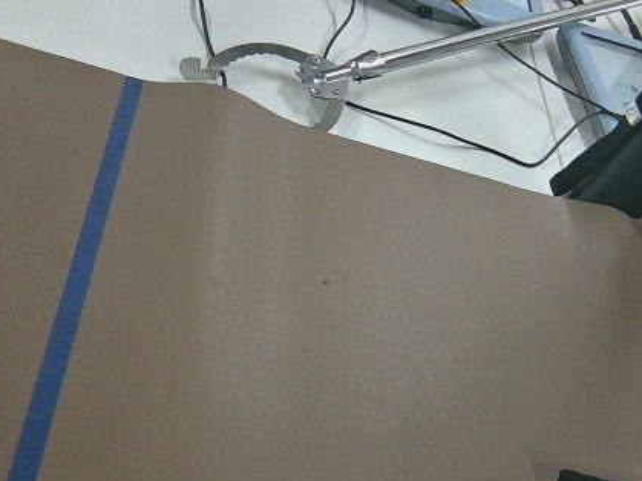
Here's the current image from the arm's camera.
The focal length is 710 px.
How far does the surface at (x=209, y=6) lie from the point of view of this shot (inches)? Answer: 26.2 inches
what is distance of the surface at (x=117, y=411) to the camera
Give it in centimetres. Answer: 30.8 centimetres
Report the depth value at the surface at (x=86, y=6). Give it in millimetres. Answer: 611 millimetres
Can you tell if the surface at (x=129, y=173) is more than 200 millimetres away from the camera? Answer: yes
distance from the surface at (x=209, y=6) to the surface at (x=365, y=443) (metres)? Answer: 0.469 metres
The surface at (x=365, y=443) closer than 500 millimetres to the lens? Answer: yes
